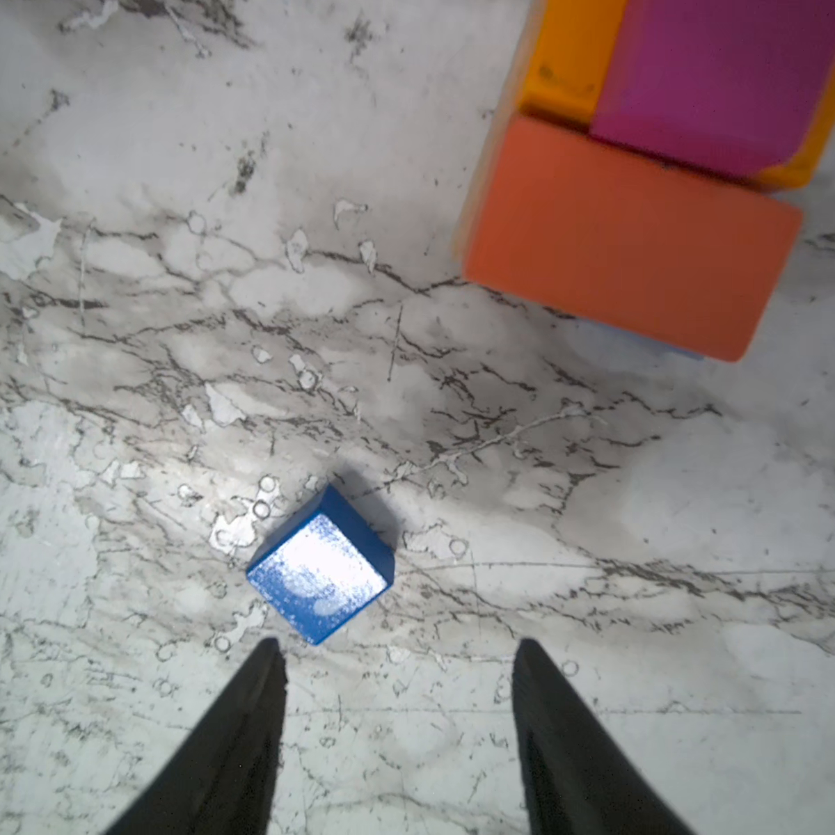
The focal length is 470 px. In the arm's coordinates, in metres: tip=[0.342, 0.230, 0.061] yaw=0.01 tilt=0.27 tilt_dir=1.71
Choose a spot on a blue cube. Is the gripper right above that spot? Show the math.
Blue cube: pixel (320, 569)
Going straight down, the gripper lands at: (402, 554)
Error right in the image ≈ -0.022 m
Error up in the image ≈ 0.001 m
Image right, in the arm's axes = (cos(yaw), sin(yaw)) = (cos(0.01), sin(0.01)) = (1.000, 0.010)
Image up, in the arm's axes = (-sin(yaw), cos(yaw)) = (-0.010, 1.000)
Move = error right * image right + error up * image up = -0.022 * (1.000, 0.010) + 0.001 * (-0.010, 1.000) = (-0.022, 0.001) m
New position = tip + move = (0.342, 0.230) + (-0.022, 0.001) = (0.320, 0.231) m
Length of the move = sqrt((-0.022)^2 + 0.001^2) = 0.022 m
Lined up (within 0.02 m)? 0.022 >= 0.02, so no
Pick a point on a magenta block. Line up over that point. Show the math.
Magenta block: pixel (719, 67)
Going straight down, the gripper lands at: (402, 554)
Error right in the image ≈ 0.050 m
Error up in the image ≈ 0.101 m
Image right, in the arm's axes = (cos(yaw), sin(yaw)) = (cos(0.01), sin(0.01)) = (1.000, 0.010)
Image up, in the arm's axes = (-sin(yaw), cos(yaw)) = (-0.010, 1.000)
Move = error right * image right + error up * image up = 0.050 * (1.000, 0.010) + 0.101 * (-0.010, 1.000) = (0.049, 0.102) m
New position = tip + move = (0.342, 0.230) + (0.049, 0.102) = (0.391, 0.332) m
Length of the move = sqrt(0.049^2 + 0.102^2) = 0.113 m
Already lined up (within 0.02 m)? 0.113 >= 0.02, so no
